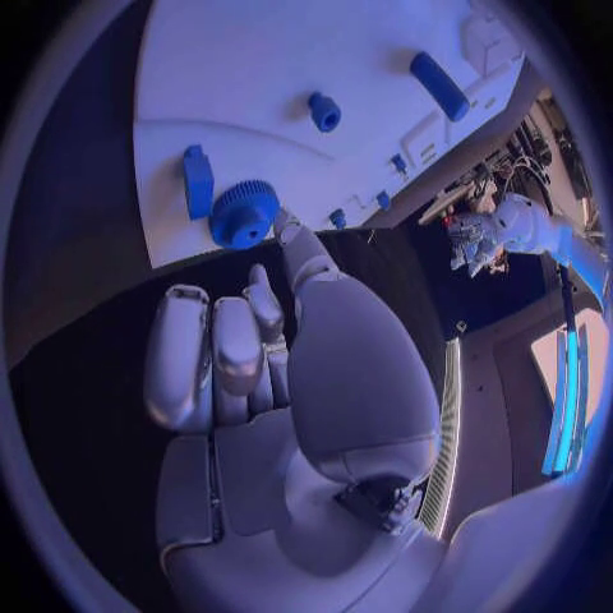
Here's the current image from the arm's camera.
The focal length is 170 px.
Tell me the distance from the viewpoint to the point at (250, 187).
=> Roughly 10.8 cm.
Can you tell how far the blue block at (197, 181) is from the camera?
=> Roughly 6.0 cm.
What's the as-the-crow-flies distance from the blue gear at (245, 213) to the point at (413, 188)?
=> Roughly 37.6 cm.
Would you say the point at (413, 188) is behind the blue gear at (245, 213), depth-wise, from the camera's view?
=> Yes.
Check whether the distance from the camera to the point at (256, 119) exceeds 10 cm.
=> No.
